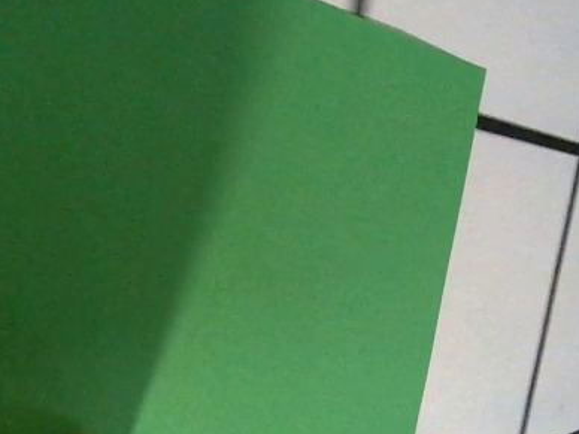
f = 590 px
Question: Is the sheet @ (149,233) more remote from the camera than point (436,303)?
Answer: No

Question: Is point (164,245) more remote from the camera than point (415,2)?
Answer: No

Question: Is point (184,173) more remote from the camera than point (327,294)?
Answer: No

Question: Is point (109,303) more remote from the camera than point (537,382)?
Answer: No

